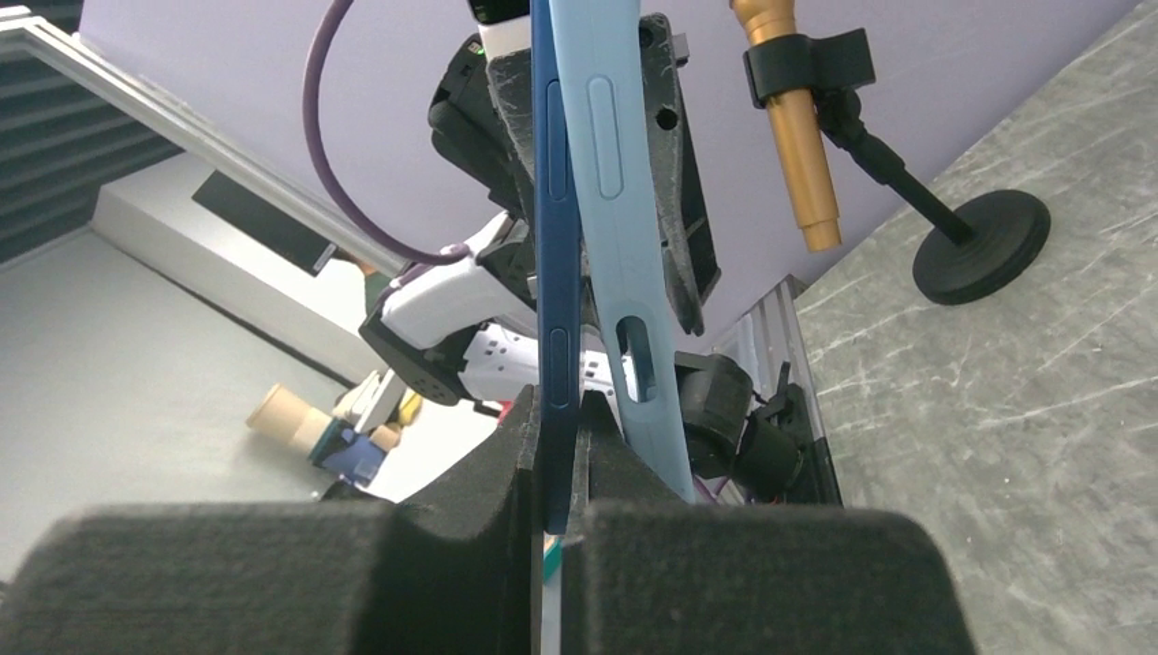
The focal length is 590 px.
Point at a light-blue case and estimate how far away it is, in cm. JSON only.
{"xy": [609, 81], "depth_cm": 8.7}
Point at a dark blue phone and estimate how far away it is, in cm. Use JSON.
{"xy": [556, 205], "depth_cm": 9.8}
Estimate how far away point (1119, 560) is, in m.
0.30
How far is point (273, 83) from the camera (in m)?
0.70
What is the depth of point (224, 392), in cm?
286.6
